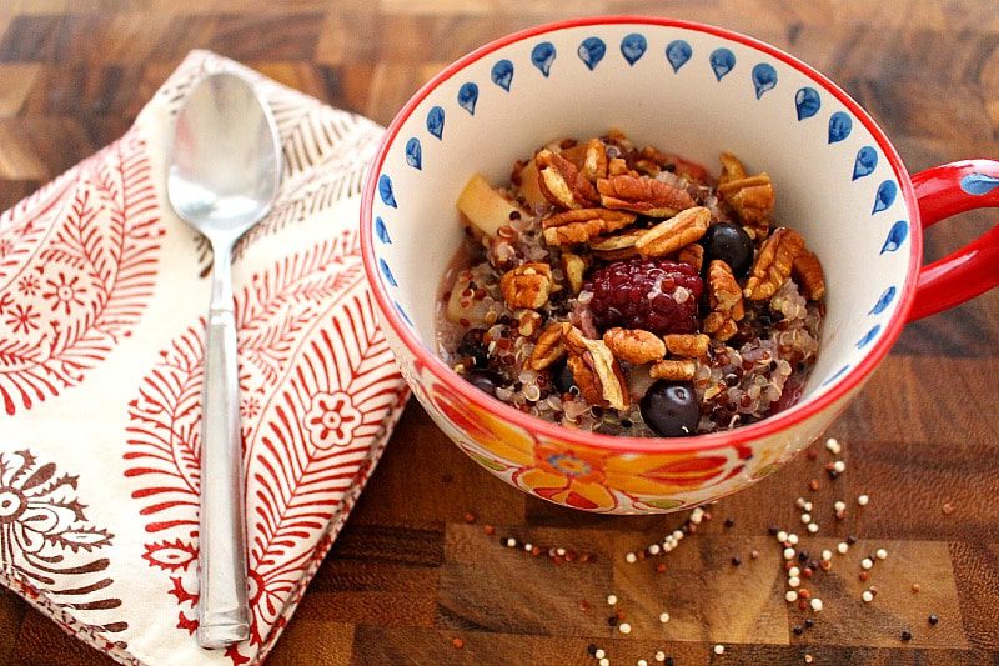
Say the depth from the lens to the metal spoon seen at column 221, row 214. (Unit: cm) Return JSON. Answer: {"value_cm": 40.2}
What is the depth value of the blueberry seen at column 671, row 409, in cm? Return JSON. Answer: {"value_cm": 31.4}
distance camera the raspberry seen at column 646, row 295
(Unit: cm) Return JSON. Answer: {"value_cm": 32.3}
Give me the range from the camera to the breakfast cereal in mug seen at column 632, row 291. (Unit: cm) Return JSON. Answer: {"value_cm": 32.4}
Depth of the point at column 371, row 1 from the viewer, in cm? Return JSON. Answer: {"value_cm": 49.5}
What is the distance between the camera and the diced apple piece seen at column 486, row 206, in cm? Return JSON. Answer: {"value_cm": 35.7}
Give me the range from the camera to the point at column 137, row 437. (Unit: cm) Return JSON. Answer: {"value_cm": 35.8}
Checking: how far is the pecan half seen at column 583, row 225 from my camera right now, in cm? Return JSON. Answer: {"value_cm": 33.8}
